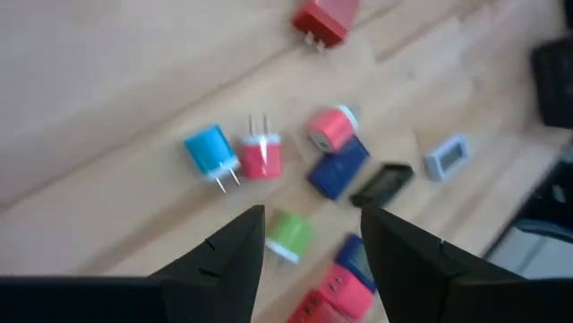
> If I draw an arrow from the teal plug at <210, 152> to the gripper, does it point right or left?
right
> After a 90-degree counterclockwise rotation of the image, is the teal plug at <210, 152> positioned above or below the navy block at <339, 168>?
below
